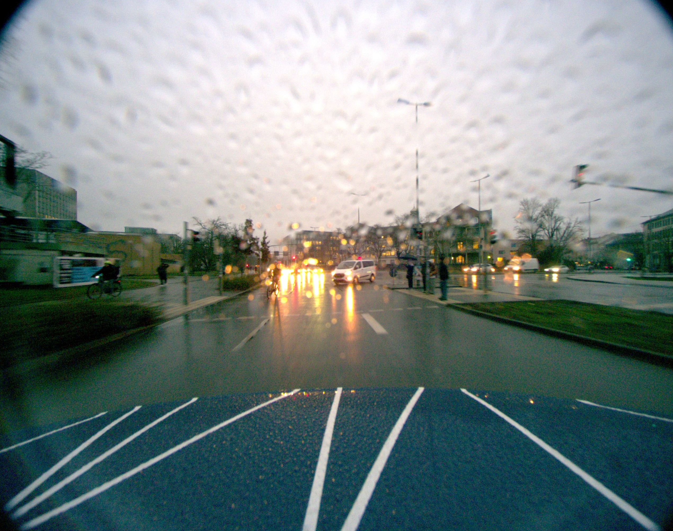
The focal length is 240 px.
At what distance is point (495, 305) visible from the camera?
839cm

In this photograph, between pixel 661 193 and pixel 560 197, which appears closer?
pixel 661 193

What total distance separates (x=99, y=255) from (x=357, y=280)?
1941 centimetres

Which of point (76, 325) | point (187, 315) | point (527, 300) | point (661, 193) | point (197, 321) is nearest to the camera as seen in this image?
point (76, 325)

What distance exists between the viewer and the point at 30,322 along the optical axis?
4657 millimetres

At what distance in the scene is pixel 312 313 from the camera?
872 cm

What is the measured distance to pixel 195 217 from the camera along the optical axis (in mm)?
50985

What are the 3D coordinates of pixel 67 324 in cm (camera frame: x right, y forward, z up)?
(-540, 492, -118)

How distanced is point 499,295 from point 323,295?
894 centimetres

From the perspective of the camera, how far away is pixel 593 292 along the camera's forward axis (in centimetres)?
1188

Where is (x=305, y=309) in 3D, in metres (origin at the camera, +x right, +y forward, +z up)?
(-1.19, 9.31, -1.72)

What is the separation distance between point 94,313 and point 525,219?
9347 centimetres

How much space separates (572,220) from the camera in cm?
6321

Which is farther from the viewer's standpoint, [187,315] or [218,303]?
[218,303]

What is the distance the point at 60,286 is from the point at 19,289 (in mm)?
1468

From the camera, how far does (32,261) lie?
1420 centimetres

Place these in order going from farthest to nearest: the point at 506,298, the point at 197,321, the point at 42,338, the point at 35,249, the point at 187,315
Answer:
the point at 35,249
the point at 506,298
the point at 187,315
the point at 197,321
the point at 42,338

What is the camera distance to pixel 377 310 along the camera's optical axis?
8808mm

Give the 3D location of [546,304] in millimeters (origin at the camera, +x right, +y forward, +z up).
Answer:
(7648, 8630, -1419)

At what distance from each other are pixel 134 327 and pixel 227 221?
5014cm

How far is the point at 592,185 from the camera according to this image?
1234cm

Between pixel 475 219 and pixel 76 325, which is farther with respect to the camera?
pixel 475 219

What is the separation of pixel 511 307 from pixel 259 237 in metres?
18.3
